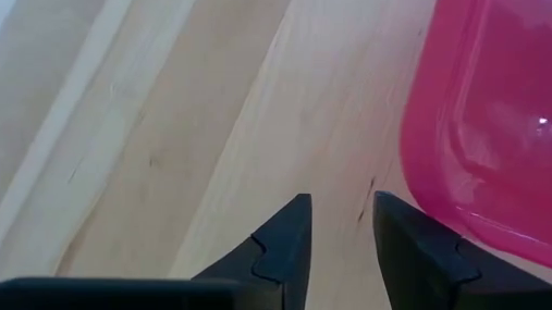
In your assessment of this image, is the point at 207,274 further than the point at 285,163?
No

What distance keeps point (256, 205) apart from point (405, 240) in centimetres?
10.3

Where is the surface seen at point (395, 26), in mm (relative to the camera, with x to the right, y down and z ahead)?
(62, -66, 176)

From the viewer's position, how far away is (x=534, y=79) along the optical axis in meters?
0.16

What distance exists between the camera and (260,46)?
182 mm

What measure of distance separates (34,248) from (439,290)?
189 millimetres

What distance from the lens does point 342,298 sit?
0.533 feet

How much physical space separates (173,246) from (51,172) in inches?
2.88

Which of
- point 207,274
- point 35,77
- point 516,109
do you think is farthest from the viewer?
point 35,77

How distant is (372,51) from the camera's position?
0.18 metres

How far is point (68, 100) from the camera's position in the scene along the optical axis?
18.7 cm

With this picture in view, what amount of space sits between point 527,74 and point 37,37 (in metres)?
0.25

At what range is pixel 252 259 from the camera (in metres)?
0.07

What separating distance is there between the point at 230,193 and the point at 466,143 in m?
0.12

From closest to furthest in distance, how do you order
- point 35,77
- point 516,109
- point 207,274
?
point 207,274
point 516,109
point 35,77

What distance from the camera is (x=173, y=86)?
183 mm

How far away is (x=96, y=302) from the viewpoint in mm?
37

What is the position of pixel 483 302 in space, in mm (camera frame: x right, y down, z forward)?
(29, 21, 48)

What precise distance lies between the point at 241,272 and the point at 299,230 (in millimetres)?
20

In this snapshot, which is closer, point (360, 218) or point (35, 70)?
point (360, 218)

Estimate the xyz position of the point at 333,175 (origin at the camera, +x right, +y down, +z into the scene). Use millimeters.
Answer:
(28, 10, 170)

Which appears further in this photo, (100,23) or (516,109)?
(100,23)

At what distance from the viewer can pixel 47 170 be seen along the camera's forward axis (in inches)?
7.22
